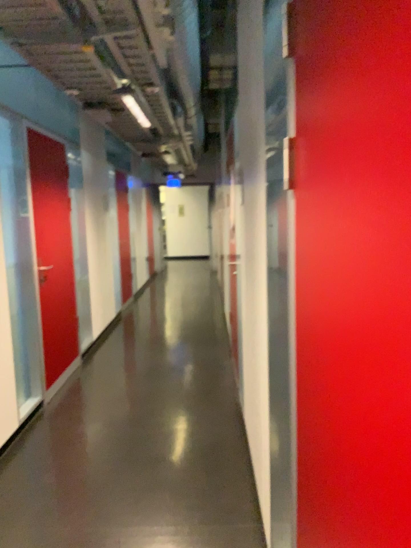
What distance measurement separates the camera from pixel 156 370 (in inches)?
170

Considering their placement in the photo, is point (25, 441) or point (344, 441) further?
point (25, 441)

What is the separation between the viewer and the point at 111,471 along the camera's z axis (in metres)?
2.62

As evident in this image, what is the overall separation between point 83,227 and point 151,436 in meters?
2.40

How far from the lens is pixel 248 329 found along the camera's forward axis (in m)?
2.49

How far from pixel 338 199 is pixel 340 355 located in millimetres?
259

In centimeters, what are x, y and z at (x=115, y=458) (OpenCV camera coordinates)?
(-53, 114, 276)

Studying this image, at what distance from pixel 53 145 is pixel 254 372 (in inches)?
105

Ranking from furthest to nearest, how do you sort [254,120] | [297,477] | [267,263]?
1. [254,120]
2. [267,263]
3. [297,477]

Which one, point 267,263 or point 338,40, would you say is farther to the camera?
point 267,263

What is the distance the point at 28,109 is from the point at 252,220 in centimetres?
200

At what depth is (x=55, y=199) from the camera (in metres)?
3.90

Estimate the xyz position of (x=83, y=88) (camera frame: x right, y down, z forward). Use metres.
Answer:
(-0.85, -1.26, 3.23)

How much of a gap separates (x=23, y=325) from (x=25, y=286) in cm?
29

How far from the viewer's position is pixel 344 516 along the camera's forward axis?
751mm

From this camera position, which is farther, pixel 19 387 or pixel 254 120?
pixel 19 387

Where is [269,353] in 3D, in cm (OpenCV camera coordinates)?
(25, 32, 174)

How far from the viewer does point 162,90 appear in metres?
3.70

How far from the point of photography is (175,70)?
3322mm

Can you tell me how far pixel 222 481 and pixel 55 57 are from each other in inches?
97.6

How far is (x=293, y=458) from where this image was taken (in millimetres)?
1354

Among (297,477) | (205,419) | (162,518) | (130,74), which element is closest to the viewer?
(297,477)

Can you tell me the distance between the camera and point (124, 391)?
3.80 m
